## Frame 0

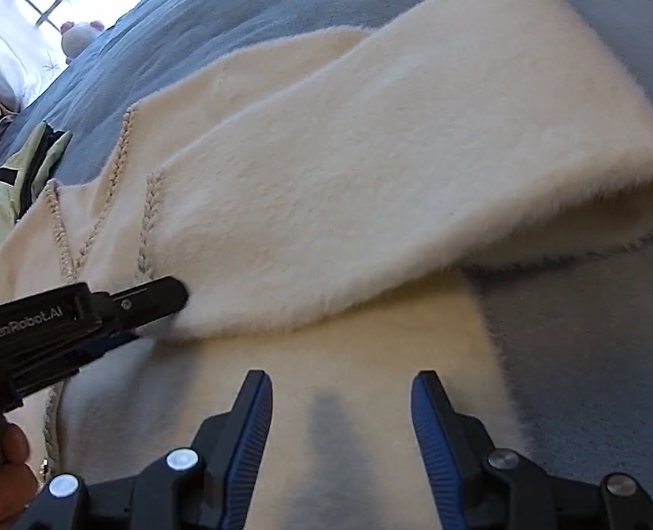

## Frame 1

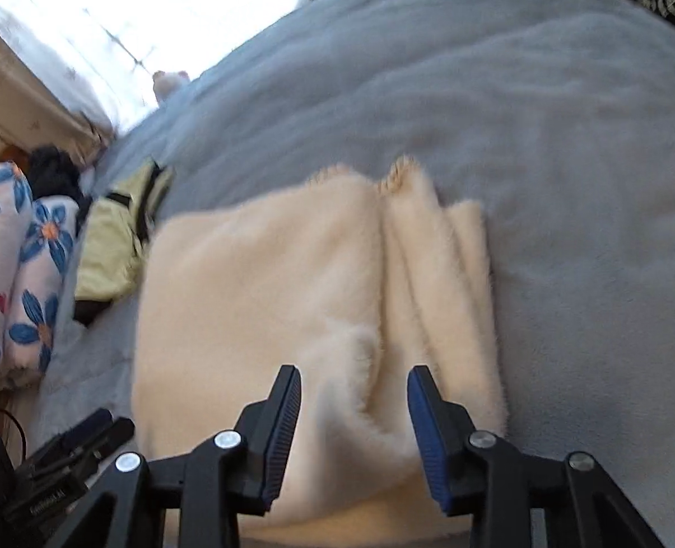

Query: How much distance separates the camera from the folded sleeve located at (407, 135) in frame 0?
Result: 15.7 centimetres
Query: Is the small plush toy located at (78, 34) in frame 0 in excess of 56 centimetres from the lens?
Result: Yes
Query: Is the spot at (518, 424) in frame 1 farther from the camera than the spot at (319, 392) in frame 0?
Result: Yes
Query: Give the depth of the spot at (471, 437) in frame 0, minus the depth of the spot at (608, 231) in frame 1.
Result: -11.1 centimetres
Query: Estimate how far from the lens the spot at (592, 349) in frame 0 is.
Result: 11.0 centimetres
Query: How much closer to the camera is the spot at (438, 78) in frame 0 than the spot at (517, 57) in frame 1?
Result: 16.1 centimetres
